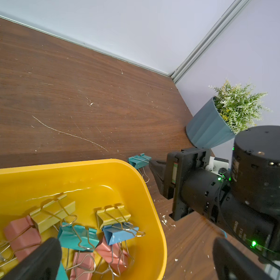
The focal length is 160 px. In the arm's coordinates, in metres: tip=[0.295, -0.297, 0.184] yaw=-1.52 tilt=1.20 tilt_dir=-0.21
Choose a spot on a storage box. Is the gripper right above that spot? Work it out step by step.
Storage box: at (55, 166)
Where the gripper would land: (64, 261)
Offset right in the picture ≈ -0.049 m
Offset up in the picture ≈ 0.084 m
Picture right, in the arm's axes = (cos(yaw), sin(yaw)) = (cos(-1.52), sin(-1.52)) = (0.051, -0.999)
Picture up, in the arm's axes = (-sin(yaw), cos(yaw)) = (0.999, 0.051)
Move = offset right × picture right + offset up × picture up = -0.049 × (0.051, -0.999) + 0.084 × (0.999, 0.051) = (0.081, 0.053) m
Goal = tip + move = (0.295, -0.297) + (0.081, 0.053) = (0.376, -0.244) m
Length of the move = √(0.081² + 0.053²) = 0.097 m
Lined up (within 0.02 m)? 0.097 ≥ 0.02, so no
